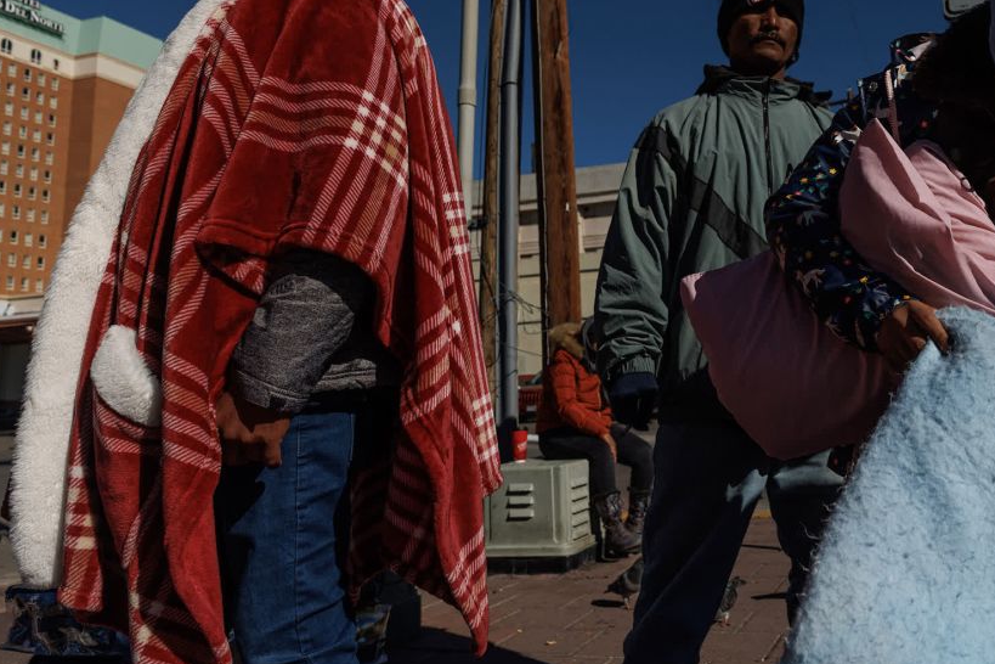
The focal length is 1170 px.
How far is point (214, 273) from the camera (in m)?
1.42
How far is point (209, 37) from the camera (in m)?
1.60
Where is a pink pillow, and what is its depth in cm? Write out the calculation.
Position in the image: (813, 358)
Opposite edges: (723, 404), (977, 196)
Size in the image = √((977 − 723)² + (404 − 196)²) = 328 px
Real size ≈ 39.9 cm
Depth = focal length × real size ÷ size in the image = 1170 × 39.9 ÷ 328 = 142.3 cm
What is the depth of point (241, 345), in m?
1.43
